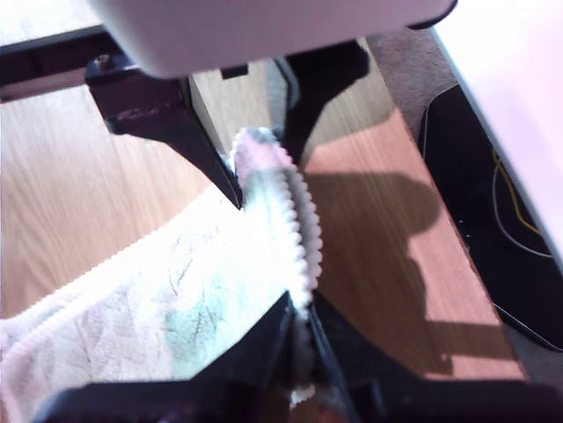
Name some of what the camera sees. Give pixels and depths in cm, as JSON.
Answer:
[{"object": "tea towel", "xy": [166, 303], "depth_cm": 23.8}]

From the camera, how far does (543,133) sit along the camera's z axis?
174 mm

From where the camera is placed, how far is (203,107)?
0.622 feet

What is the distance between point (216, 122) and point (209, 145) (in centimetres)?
8.4

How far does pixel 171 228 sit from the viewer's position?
246 millimetres

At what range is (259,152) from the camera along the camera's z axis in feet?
0.595

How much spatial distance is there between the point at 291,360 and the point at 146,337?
154 millimetres

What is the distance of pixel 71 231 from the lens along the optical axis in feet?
0.929

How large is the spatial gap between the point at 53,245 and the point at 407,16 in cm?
29.7

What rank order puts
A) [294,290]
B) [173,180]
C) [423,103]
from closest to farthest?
1. [294,290]
2. [173,180]
3. [423,103]

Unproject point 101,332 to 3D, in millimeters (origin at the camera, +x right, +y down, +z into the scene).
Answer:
(-116, 73, 250)

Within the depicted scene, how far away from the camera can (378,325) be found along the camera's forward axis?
198 millimetres

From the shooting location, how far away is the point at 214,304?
8.93 inches

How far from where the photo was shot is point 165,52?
0.197 feet

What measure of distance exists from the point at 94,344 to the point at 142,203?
9.3 centimetres

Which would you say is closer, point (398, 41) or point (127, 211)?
point (127, 211)

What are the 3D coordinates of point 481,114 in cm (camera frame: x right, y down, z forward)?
(9.2, -4.8, 18.9)

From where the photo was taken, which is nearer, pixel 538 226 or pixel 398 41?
pixel 538 226
